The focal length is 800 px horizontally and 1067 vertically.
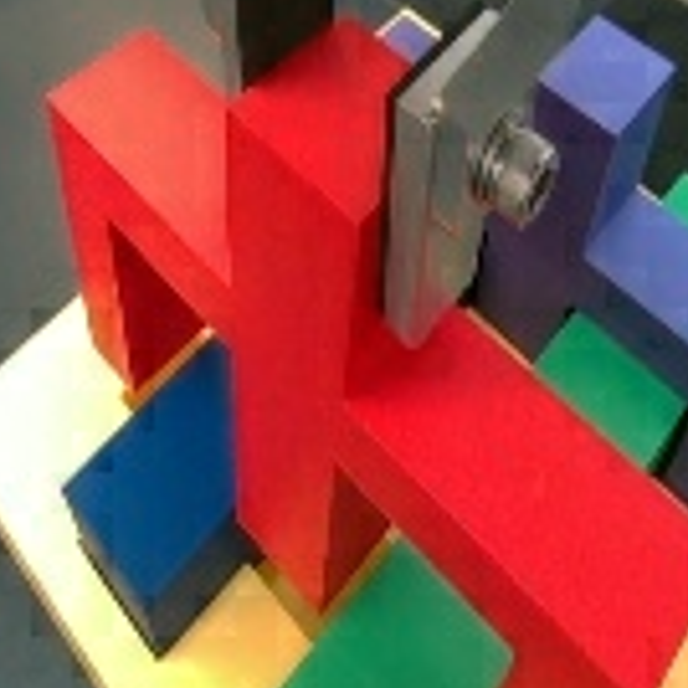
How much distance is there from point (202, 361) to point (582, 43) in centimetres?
12.5

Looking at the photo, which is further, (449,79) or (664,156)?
(664,156)

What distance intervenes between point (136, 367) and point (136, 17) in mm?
247

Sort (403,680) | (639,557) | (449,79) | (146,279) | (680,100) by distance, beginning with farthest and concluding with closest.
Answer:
(680,100) → (146,279) → (403,680) → (639,557) → (449,79)

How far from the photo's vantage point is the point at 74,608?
223 millimetres

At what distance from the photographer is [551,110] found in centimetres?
21.9

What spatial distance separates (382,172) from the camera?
0.422 ft

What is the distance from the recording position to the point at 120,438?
8.50 inches

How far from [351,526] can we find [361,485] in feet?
0.104

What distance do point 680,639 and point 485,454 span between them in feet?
0.126

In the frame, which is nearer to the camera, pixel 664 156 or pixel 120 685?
pixel 120 685

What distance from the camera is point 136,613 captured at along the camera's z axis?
209 mm

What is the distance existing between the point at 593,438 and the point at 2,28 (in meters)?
0.387

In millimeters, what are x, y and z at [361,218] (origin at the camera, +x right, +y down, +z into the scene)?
(3, -14, 123)

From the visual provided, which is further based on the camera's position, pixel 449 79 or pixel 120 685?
pixel 120 685

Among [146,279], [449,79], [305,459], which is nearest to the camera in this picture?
[449,79]

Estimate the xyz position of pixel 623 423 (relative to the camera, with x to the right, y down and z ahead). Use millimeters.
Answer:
(77, 17, 225)

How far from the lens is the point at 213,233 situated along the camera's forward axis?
0.166m

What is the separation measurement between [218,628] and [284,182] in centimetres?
12.4

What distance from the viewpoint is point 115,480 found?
0.690 feet

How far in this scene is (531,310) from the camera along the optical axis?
0.260 m

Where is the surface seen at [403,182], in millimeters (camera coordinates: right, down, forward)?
(8, -18, 119)

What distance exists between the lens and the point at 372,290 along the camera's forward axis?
136 mm
